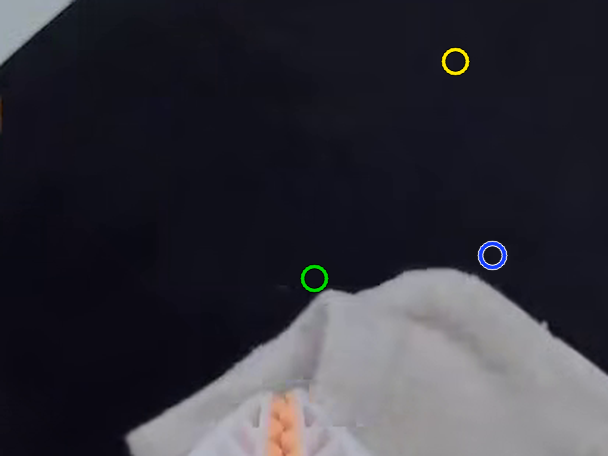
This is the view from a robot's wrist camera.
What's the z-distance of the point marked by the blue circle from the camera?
The depth is 10.6 inches.
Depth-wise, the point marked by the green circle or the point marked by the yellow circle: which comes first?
The point marked by the green circle is nearer the lens.
